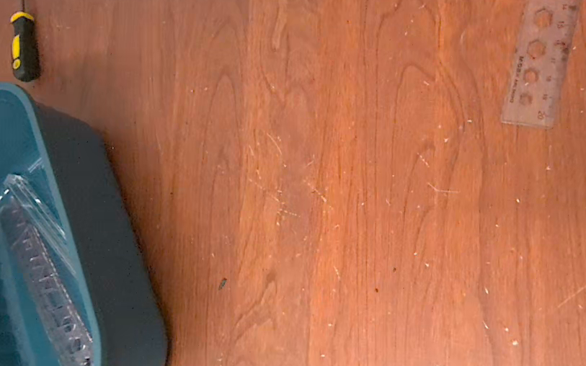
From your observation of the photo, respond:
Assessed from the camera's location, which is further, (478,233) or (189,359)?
(189,359)

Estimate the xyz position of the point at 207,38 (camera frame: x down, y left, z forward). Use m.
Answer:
(-0.097, 0.056, 0.395)

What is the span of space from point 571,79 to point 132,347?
1.014 feet

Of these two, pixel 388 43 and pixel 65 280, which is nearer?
pixel 388 43

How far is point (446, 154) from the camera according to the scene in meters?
0.279

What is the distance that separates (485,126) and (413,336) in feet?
0.404

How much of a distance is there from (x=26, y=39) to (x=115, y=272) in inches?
9.43

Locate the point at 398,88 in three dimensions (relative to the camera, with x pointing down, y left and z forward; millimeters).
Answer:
(-55, -68, 303)

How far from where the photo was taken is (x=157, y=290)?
0.383 metres

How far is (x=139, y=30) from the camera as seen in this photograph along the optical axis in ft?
1.425

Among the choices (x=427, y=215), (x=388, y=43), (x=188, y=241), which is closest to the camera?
(x=427, y=215)

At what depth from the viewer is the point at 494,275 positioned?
252 millimetres

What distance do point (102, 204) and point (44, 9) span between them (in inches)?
8.15

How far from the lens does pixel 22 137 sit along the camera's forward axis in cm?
45.8

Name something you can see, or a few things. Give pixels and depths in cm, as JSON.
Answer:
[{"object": "storage box", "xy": [120, 318], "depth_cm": 34.1}]

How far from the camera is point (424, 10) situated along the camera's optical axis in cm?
30.2

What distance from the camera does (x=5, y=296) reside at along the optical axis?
1.513 ft

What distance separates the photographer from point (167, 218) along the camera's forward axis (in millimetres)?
389
